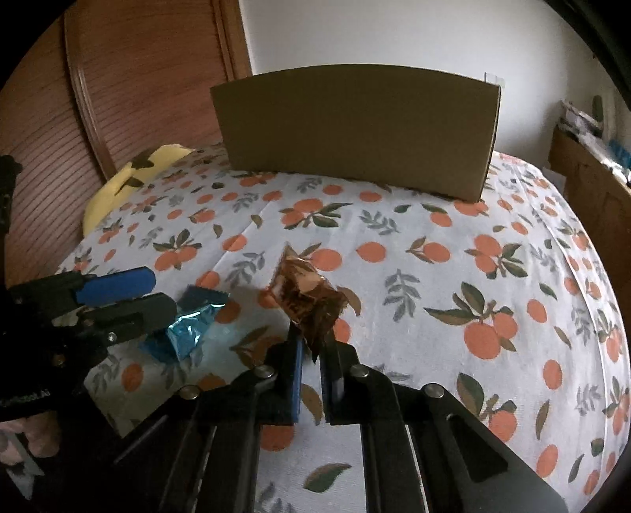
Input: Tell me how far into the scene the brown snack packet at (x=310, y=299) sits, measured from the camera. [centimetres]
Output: 10.9
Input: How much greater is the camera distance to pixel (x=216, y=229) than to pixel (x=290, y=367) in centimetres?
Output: 12.9
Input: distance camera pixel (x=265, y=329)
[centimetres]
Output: 13.3
